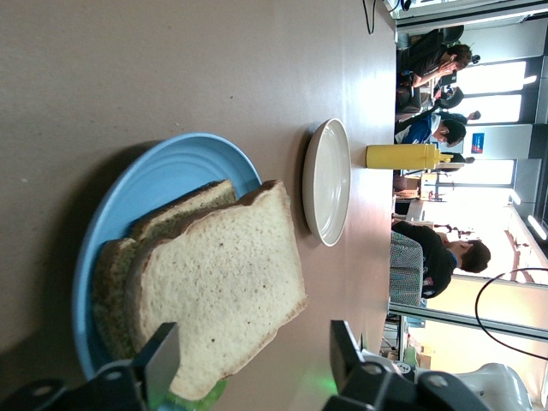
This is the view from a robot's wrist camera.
- the slice at x=225, y=278 distance along gripper axis: 5.5 centimetres.
- forward end effector travel left to the blue plate at x=185, y=162: 9.0 centimetres.
- Cam-frame end effector up/down to face the slice at x=225, y=278: Up.
- the slice at x=225, y=278 horizontal offset from tool tip: Left: 2.3 centimetres.
- the blue plate at x=185, y=162 sideways correction: Left: 5.8 centimetres.
- vertical error from the gripper's centerline to the blue plate at x=185, y=162, wrist view: Up: 8.9 centimetres.
